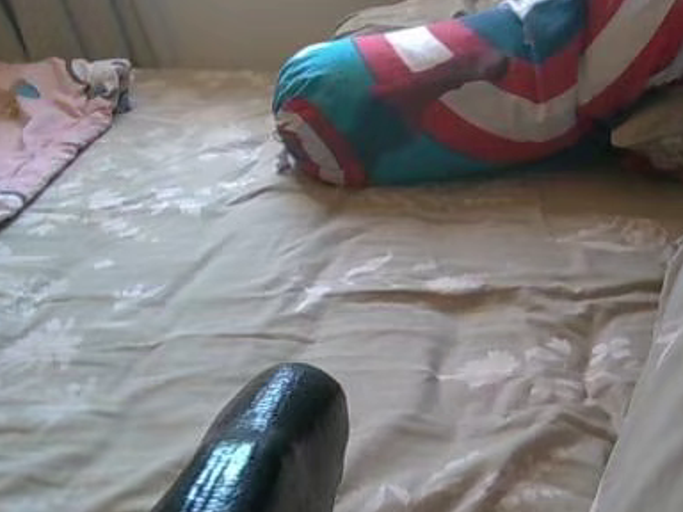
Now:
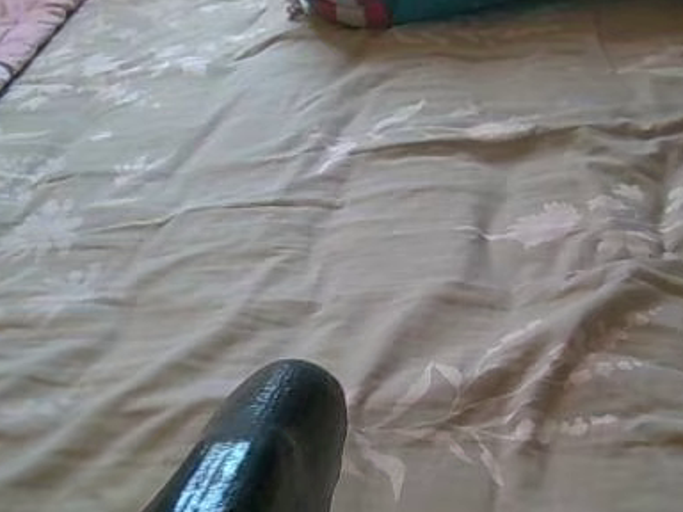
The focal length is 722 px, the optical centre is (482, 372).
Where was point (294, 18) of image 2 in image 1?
[281, 172]
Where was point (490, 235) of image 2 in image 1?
[440, 375]
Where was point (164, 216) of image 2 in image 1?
[156, 339]
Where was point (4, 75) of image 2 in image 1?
[18, 203]
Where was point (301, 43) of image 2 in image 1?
[286, 195]
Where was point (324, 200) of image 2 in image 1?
[299, 335]
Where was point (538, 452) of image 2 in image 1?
out of view
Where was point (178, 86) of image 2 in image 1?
[175, 224]
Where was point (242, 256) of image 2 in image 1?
[225, 381]
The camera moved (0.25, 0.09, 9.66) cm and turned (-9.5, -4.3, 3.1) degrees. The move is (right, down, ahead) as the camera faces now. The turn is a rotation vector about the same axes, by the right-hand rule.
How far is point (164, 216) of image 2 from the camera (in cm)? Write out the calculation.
Same point in image 1: (156, 339)
Lens distortion: small
With the camera's turn undone = (156, 339) rotated by (9.5, 4.3, -3.1) degrees = (209, 236)
Disparity in x = 209 − 164 = 45 px
Pixels from centre = 209 − 482 = -273 px
Depth = (focal length × move right − pixels from centre × move ahead) ÷ disparity = (722 × 0.25 − (-273) × 9.66) ÷ 45 = (180.5 − (-2637.18)) ÷ 45 = 2817.68 ÷ 45 = 62.6 cm
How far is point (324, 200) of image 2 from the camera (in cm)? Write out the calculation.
Same point in image 1: (299, 335)
Lens distortion: small
With the camera's turn undone = (299, 335) rotated by (9.5, 4.3, -3.1) degrees = (348, 223)
Disparity in x = 348 − 324 = 24 px
Pixels from centre = 348 − 482 = -134 px
Depth = (focal length × move right − pixels from centre × move ahead) ÷ disparity = (722 × 0.25 − (-134) × 9.66) ÷ 24 = (180.5 − (-1294.44)) ÷ 24 = 1474.94 ÷ 24 = 61.5 cm
